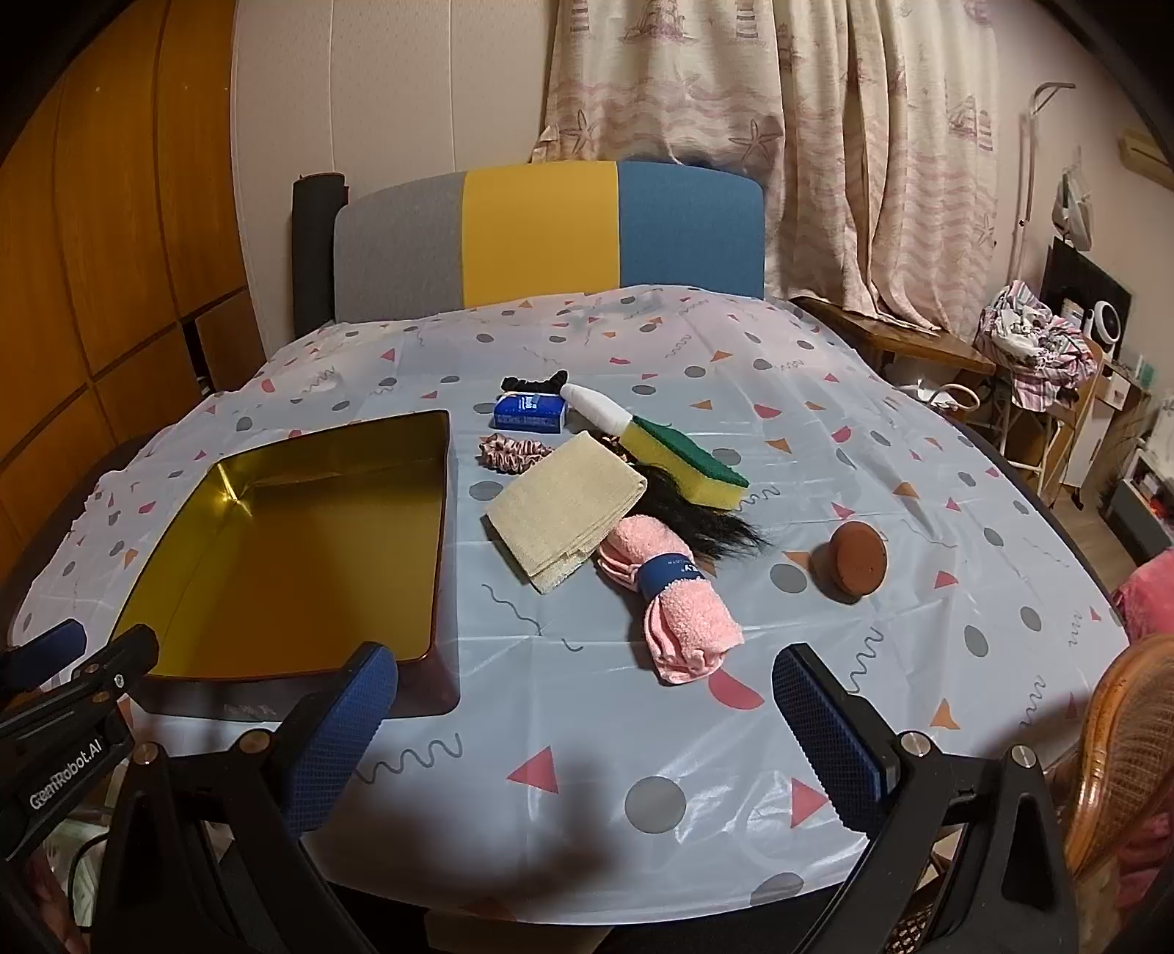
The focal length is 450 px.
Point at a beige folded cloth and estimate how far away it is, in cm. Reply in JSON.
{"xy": [566, 507], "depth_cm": 31.6}
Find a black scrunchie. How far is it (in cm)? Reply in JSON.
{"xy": [533, 387], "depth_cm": 50.4}
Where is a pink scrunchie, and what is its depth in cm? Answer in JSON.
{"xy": [514, 450], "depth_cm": 41.9}
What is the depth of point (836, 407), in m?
0.527
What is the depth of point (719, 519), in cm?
35.0
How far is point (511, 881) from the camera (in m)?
0.159
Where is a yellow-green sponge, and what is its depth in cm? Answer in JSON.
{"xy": [690, 463], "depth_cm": 34.2}
